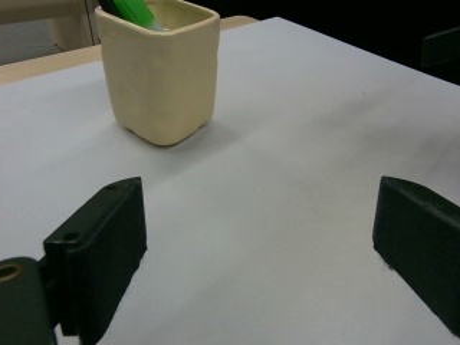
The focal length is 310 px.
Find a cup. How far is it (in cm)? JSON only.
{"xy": [158, 62], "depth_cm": 24.9}
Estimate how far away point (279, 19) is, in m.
0.656
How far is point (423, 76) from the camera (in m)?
0.512
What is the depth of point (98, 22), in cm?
25.8
